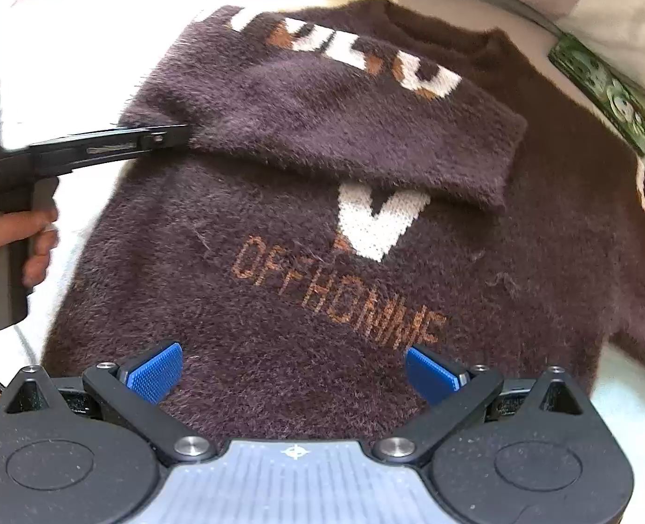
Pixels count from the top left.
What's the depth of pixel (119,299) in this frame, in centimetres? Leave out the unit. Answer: 24
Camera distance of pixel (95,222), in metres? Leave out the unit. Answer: 0.26
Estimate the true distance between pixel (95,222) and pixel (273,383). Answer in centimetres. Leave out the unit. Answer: 21
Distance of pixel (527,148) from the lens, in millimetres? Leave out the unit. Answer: 236
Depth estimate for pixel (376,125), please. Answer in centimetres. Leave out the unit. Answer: 25
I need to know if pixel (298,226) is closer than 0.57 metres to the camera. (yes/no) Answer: yes
